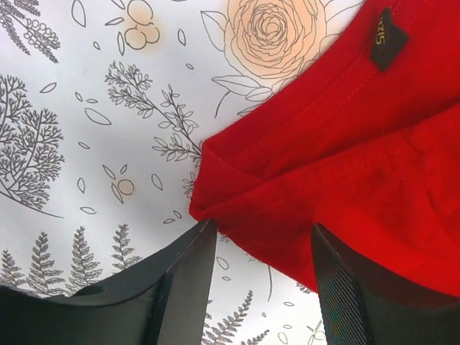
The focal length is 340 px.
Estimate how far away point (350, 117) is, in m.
0.142
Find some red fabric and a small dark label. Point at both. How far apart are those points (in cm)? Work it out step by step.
Red fabric: pixel (416, 158), depth ≈ 14.8 cm
Small dark label: pixel (391, 38), depth ≈ 13.1 cm
Gap in the image plane ≈ 4.9 cm
Depth gap = 14.8 - 13.1 = 1.7 cm
Distance = sqrt(gap in the image plane^2 + depth gap^2) = sqrt(4.9^2 + 1.7^2) = 5.2 cm
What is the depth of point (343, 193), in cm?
15.3
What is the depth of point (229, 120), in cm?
14.4
